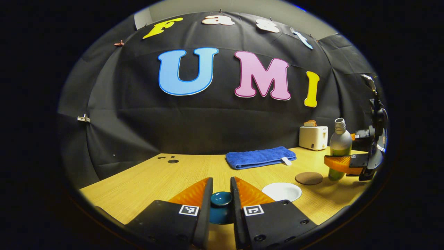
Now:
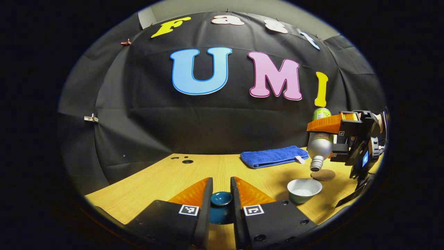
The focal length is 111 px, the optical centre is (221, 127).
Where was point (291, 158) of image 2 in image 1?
[276, 160]
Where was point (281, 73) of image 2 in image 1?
[268, 72]
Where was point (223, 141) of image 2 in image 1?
[208, 141]
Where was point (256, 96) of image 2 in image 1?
[242, 96]
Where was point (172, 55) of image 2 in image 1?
[159, 56]
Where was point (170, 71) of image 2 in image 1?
[157, 71]
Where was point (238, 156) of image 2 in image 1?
[223, 156]
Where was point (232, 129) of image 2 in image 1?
[217, 129]
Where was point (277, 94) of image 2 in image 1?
[264, 94]
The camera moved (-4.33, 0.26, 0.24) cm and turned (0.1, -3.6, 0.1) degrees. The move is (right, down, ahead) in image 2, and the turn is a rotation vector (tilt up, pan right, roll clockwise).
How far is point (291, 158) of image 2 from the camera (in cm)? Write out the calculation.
In image 1: (276, 160)
Lens distortion: too large to triangulate
Depth ≈ 41.9 cm
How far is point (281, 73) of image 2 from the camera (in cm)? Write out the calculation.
In image 1: (268, 72)
Lens distortion: too large to triangulate
Depth ≈ 50.5 cm
